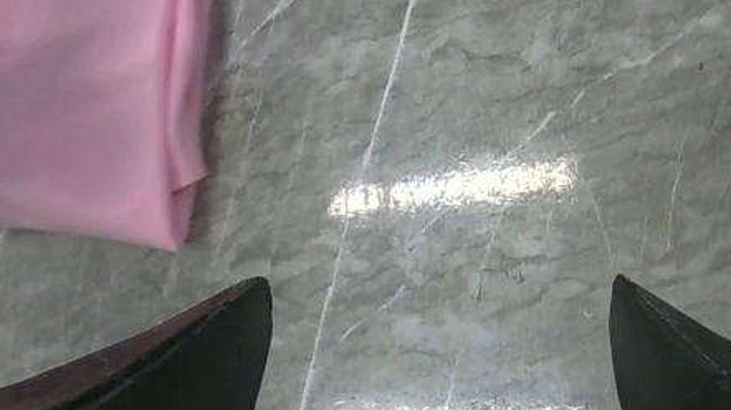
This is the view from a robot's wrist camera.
- can u tell if the pink cloth near column 62, row 22 is left or right of gripper
- Left
- Camera distance of the pink cloth near column 62, row 22? No need to be exact.
- Roughly 15 inches
